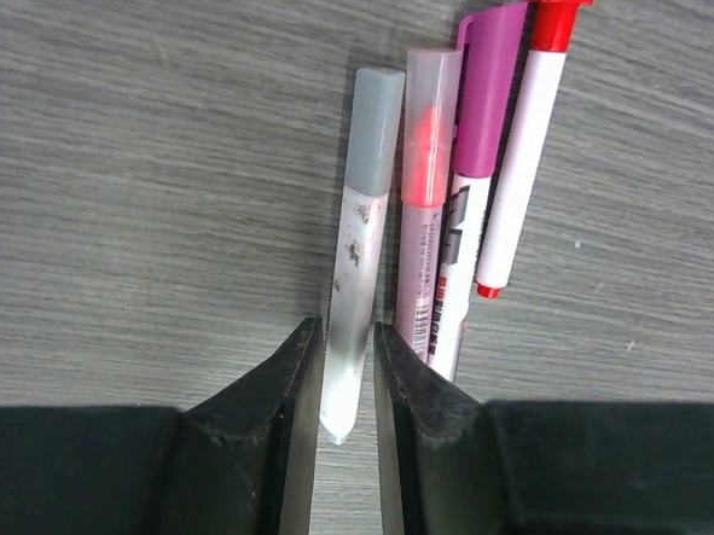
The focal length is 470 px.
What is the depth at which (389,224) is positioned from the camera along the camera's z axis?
0.139 m

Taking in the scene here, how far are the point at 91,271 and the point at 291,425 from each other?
92 mm

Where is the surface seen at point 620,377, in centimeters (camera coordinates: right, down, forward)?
(10.4, 4.3, 18.6)

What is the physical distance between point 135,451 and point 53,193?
0.116m

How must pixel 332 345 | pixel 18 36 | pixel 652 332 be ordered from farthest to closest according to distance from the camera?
pixel 652 332, pixel 332 345, pixel 18 36

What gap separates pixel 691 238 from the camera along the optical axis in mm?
159

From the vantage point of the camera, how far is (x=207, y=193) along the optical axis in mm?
128

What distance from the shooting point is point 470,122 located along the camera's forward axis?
4.73 inches

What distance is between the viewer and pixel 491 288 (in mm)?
145

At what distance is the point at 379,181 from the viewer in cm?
12.3

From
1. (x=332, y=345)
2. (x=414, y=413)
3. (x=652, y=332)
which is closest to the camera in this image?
(x=414, y=413)

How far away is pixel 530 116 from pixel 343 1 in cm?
5.4

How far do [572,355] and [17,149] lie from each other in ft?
0.612

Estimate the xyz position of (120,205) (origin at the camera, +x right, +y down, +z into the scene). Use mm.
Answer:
(-64, -17, 126)

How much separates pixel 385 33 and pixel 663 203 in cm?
10.4

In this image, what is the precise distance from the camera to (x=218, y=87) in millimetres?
116

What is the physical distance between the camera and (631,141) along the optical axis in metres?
0.139

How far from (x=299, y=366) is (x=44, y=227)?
0.272ft

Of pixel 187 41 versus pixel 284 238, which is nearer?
pixel 187 41

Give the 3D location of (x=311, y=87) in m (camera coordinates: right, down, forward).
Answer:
(-0.012, -0.045, 0.120)

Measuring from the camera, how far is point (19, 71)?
10.9cm

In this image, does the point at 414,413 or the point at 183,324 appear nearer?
the point at 414,413

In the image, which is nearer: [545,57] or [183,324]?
[545,57]
